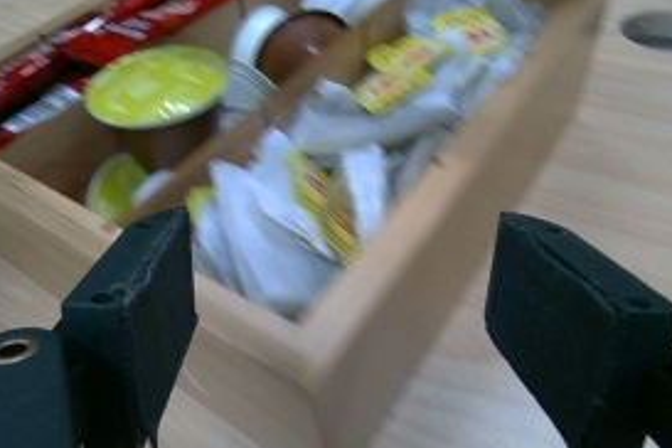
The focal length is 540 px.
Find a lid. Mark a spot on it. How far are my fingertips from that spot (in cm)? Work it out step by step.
Where the fingertips would meet: pixel (338, 272), depth ≈ 11.2 cm
Lid: pixel (158, 87), depth ≈ 19.0 cm
Ahead = object depth - fingertip depth = 19.0 - 11.2 = 7.8 cm
Right of the fingertips ≈ -5.8 cm
Down from the fingertips ≈ -6.0 cm
Distance = sqrt(ahead^2 + right^2 + down^2) = sqrt(7.8^2 + (-5.8)^2 + (-6.0)^2) = 11.4 cm
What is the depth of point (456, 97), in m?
0.198
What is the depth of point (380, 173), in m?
0.165
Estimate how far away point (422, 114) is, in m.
0.180
